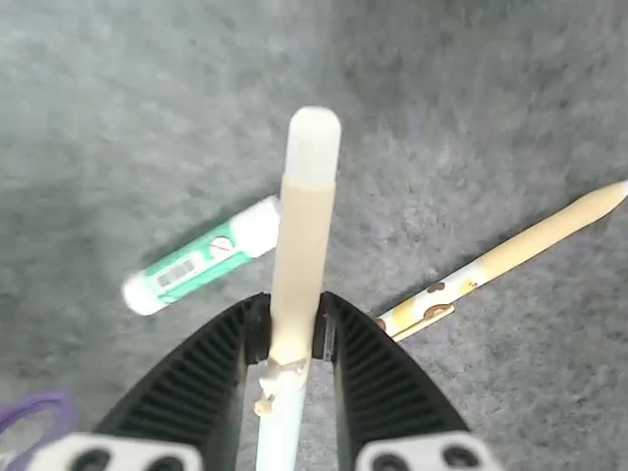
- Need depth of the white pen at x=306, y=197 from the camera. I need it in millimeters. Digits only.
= 114
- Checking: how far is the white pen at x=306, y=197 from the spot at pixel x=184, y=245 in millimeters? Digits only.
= 126
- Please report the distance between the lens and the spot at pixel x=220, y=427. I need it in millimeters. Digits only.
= 86
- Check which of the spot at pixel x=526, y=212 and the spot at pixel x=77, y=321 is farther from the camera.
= spot at pixel x=77, y=321
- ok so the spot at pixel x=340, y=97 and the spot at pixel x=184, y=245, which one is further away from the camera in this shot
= spot at pixel x=184, y=245
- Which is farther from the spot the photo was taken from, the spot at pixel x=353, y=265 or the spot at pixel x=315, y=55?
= spot at pixel x=353, y=265
